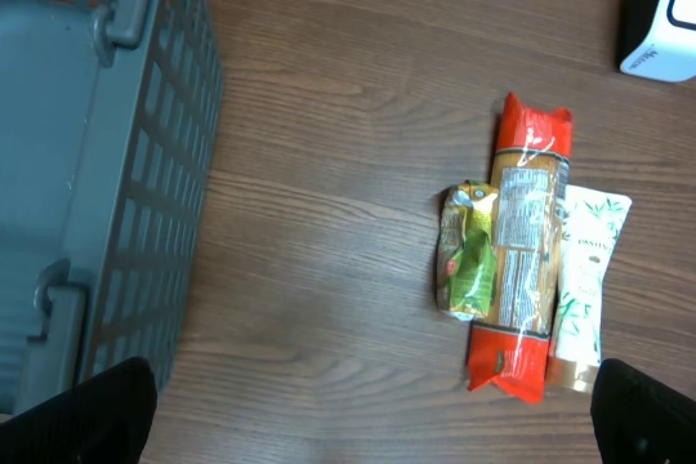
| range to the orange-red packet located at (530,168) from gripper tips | 38 centimeters |
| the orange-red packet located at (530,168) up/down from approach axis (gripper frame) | down 5 centimeters |
